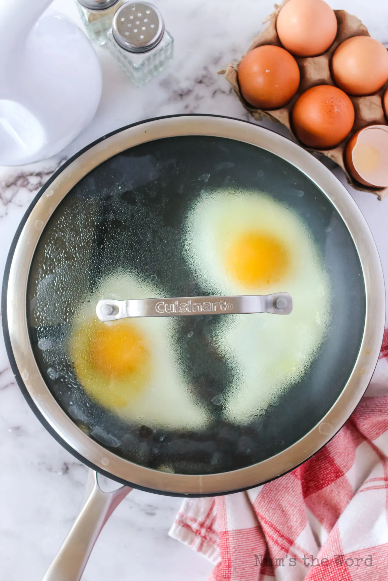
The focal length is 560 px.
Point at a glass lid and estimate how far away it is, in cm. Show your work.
Location: (201, 351)
Edge pixels: (176, 138), (215, 472)
Apparent size = sqrt((215 - 176)**2 + (472 - 138)**2) = 336 px
True size ~ 23.1 cm
Depth = focal length * true size / apparent size = 560 * 23.1 / 336 = 38.5 cm
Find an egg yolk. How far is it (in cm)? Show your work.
Location: (257, 259)
Edge pixels: (226, 259), (289, 260)
Apparent size = sqrt((289 - 226)**2 + (260 - 259)**2) = 63 px
True size ~ 4.4 cm
Depth = focal length * true size / apparent size = 560 * 4.4 / 63 = 39.1 cm
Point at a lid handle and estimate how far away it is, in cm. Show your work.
Location: (194, 306)
Edge pixels: (96, 309), (291, 303)
Apparent size = sqrt((291 - 96)**2 + (309 - 303)**2) = 195 px
True size ~ 12.9 cm
Depth = focal length * true size / apparent size = 560 * 12.9 / 195 = 37.0 cm
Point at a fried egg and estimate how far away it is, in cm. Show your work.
Location: (258, 267)
Edge pixels: (241, 190), (277, 401)
Apparent size = sqrt((277 - 241)**2 + (401 - 190)**2) = 214 px
True size ~ 14.7 cm
Depth = focal length * true size / apparent size = 560 * 14.7 / 214 = 38.5 cm
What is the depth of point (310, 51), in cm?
43.3
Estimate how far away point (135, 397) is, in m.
0.37
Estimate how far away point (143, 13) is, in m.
0.44
